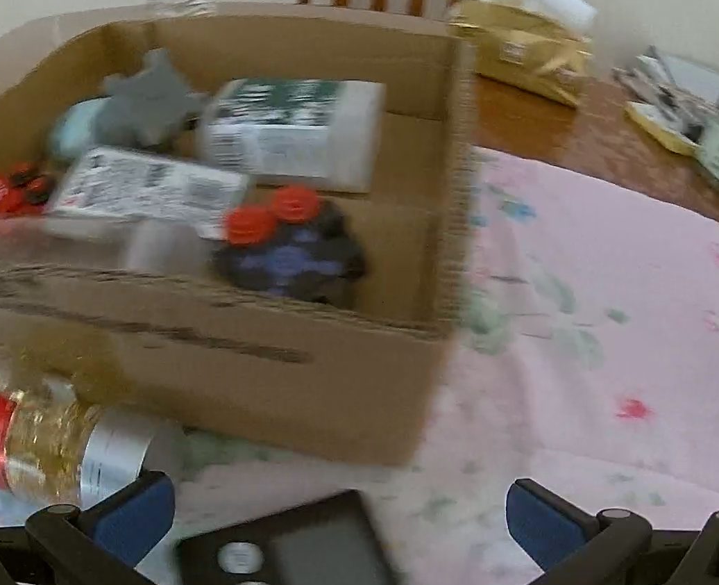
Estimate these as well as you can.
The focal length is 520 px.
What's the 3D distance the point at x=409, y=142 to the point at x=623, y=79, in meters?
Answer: approx 0.360m
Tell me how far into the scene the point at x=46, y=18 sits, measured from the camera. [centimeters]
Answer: About 55.6cm from the camera.
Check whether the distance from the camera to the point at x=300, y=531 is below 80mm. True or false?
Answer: False
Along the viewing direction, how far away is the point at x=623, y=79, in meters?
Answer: I'd say 0.495m.
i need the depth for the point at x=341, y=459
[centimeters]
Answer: The point at x=341, y=459 sits about 17.8cm away.
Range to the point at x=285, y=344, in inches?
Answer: Around 5.0in.
